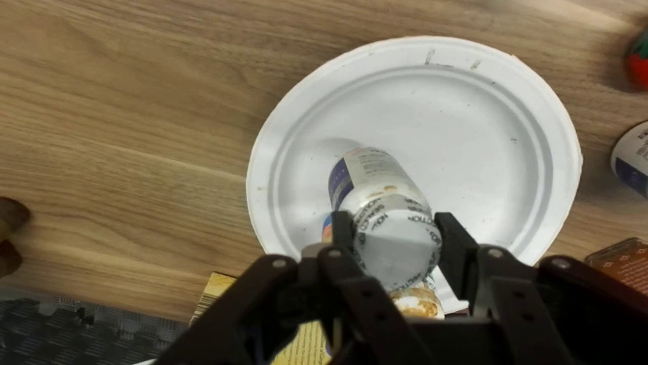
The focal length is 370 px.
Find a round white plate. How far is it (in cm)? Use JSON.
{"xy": [471, 152], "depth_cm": 25.1}
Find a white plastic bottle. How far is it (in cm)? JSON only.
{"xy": [390, 218], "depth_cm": 14.8}
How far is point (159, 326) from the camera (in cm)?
53.5
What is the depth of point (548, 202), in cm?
24.7
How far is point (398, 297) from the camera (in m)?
0.220
